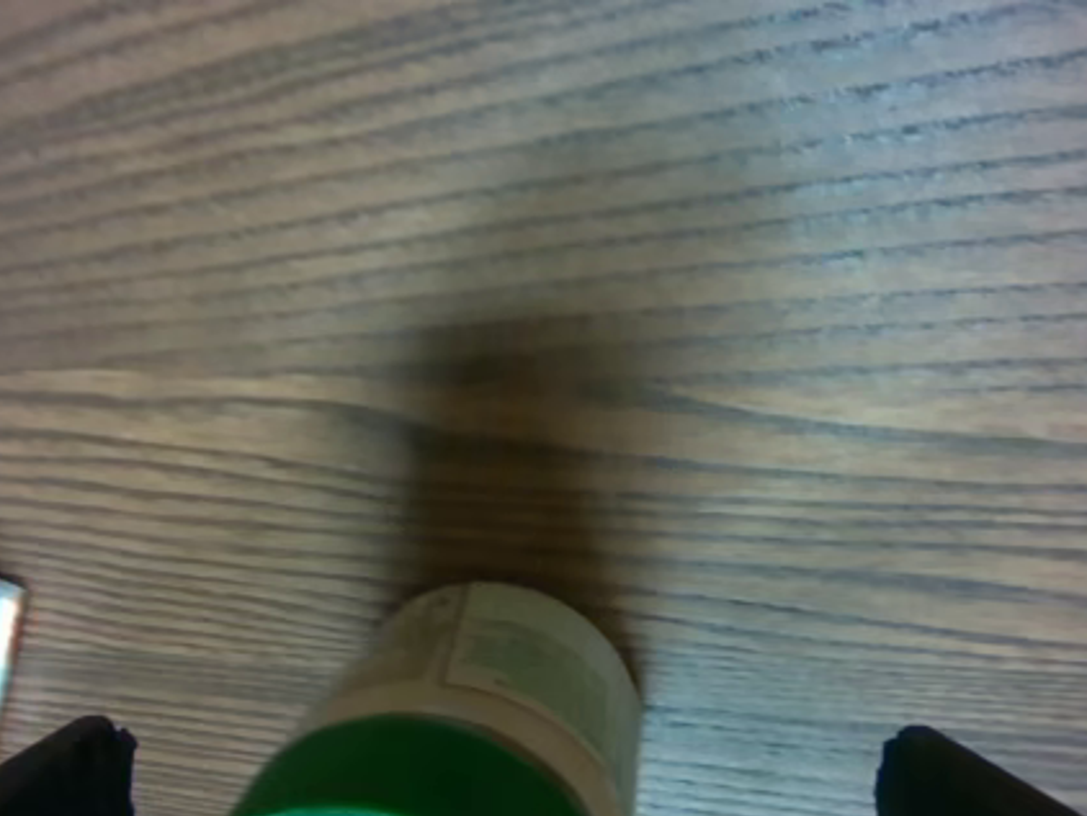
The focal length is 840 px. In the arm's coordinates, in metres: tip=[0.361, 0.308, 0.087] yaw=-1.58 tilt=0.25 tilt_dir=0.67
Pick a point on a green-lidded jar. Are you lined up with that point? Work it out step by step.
Green-lidded jar: at (434, 814)
Spot straight below the gripper: (595, 523)
Offset right in the image ~ -0.014 m
Offset up in the image ~ -0.016 m
Image right, in the arm's axes = (cos(yaw), sin(yaw)) = (cos(-1.58), sin(-1.58)) = (-0.009, -1.000)
Image up, in the arm's axes = (-sin(yaw), cos(yaw)) = (1.000, -0.009)
Move = offset right * image right + offset up * image up = -0.014 * (-0.009, -1.000) + (-0.016) * (1.000, -0.009) = (-0.016, 0.014) m
New position = tip + move = (0.361, 0.308) + (-0.016, 0.014) = (0.345, 0.322) m
Distance to move = sqrt((-0.016)**2 + 0.014**2) = 0.021 m
Lined up (within 0.02 m)? 0.021 >= 0.02, so no
